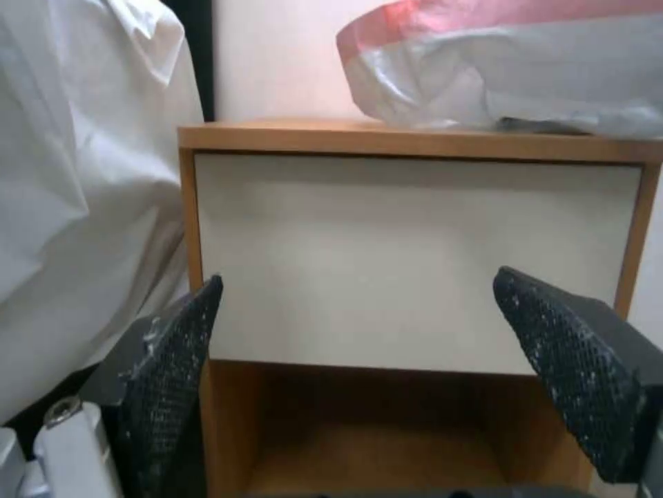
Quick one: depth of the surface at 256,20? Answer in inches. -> 21.5 in
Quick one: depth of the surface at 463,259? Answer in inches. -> 11.8 in
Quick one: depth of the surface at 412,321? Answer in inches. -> 12.4 in
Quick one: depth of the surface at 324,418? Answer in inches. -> 23.4 in
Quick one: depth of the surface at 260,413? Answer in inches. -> 21.4 in
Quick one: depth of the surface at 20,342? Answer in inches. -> 8.3 in
